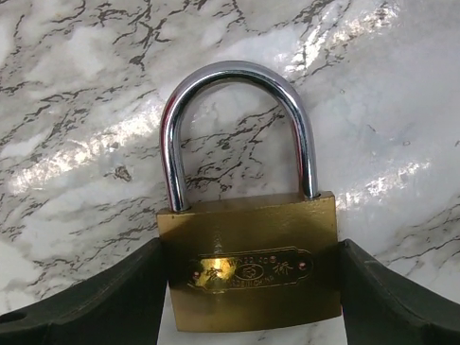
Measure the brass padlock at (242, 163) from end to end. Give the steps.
Real size ≈ 10.0 cm
Opposite edges: (235, 61), (254, 329)
Size in the image = √((254 - 235)² + (329 - 61)²) = 269 px
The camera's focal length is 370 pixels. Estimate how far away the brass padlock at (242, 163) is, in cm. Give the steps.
Distance = focal length × real size / size in the image = 370 × 10.0 / 269 = 13.8 cm
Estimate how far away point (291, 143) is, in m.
0.145
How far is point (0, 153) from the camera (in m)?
0.141
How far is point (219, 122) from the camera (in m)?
0.142
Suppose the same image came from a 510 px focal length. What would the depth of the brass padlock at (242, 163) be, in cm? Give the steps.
Distance = focal length × real size / size in the image = 510 × 10.0 / 269 = 19.0 cm
